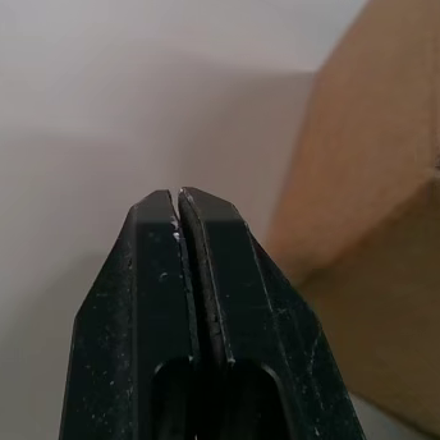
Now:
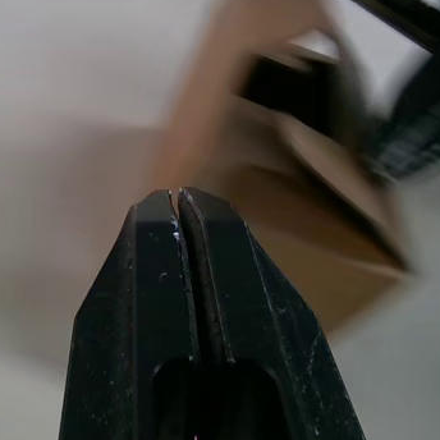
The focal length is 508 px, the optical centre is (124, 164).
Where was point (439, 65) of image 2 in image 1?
out of view
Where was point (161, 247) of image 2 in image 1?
on the gripper
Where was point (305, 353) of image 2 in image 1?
on the gripper
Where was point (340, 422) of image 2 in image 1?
on the gripper
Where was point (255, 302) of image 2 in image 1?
on the gripper
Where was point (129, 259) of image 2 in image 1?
on the gripper
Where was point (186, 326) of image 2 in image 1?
on the gripper
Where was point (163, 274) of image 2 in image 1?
on the gripper
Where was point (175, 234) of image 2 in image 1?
on the gripper
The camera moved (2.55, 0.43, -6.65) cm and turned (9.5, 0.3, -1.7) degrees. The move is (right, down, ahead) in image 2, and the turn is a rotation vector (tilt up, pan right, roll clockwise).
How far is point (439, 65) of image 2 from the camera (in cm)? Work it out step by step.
In image 1: out of view, so can't triangulate
Depth by eye ≈ 14.4 cm
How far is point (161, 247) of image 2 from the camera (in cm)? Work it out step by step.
In image 1: it moves with the camera, so can't triangulate
Depth by eye ≈ 7.0 cm
